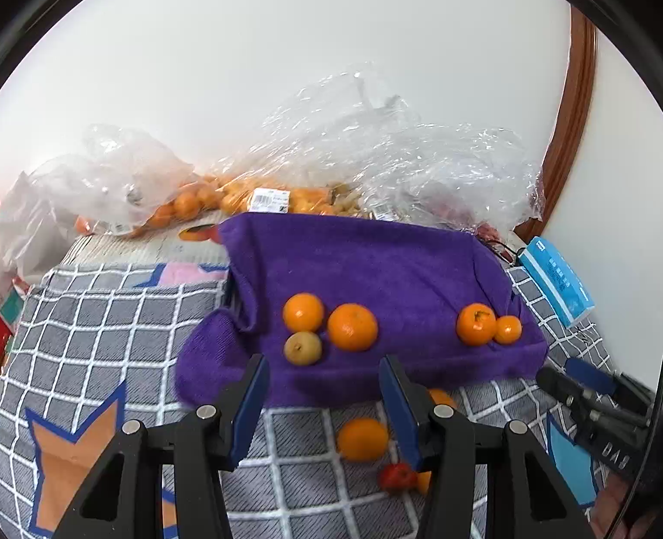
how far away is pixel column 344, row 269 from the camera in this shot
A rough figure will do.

Roughly 30 centimetres.

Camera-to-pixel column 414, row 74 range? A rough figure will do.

Roughly 34 centimetres.

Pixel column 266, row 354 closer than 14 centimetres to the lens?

No.

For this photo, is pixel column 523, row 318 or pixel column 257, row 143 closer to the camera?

Pixel column 523, row 318.

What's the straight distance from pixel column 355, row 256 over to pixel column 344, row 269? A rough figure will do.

Roughly 3 centimetres.

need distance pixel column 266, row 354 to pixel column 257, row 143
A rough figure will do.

Roughly 27 centimetres.

